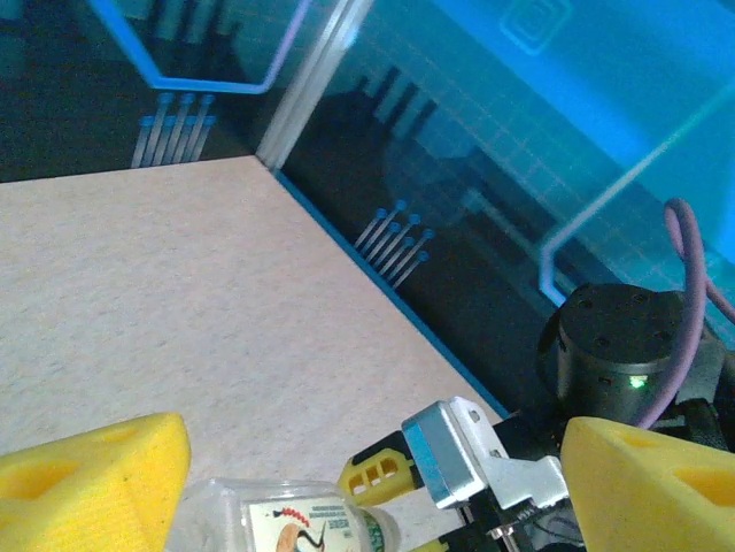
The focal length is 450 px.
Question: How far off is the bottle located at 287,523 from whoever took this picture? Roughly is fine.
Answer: 20 cm

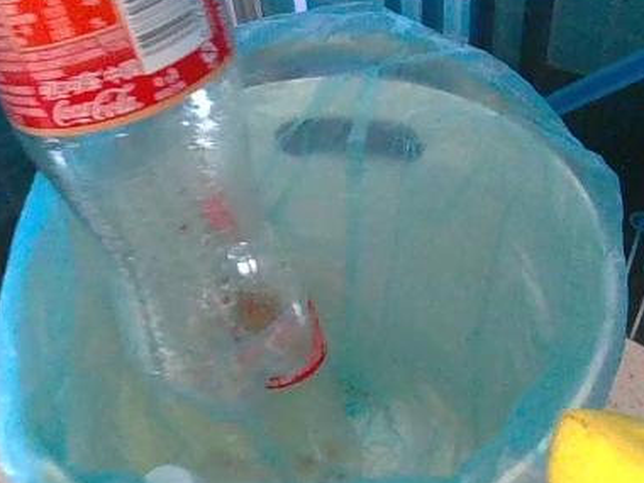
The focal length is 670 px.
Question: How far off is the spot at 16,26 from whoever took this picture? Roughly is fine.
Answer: 13 cm

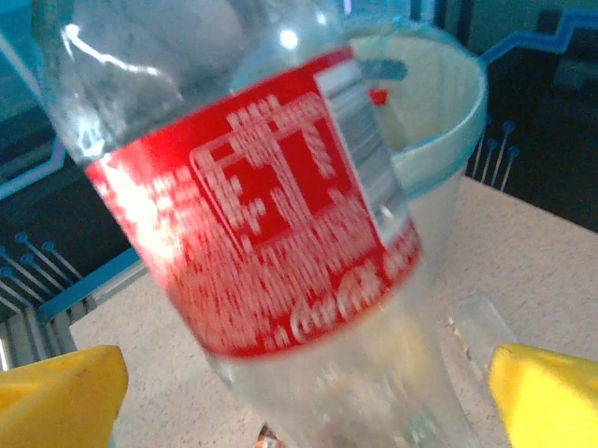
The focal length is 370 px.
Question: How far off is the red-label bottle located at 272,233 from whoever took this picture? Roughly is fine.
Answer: 6 cm

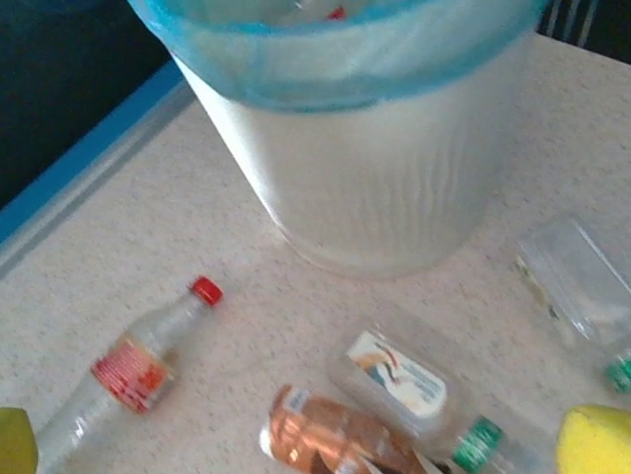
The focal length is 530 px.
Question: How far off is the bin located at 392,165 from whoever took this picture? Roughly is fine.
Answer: 33 cm

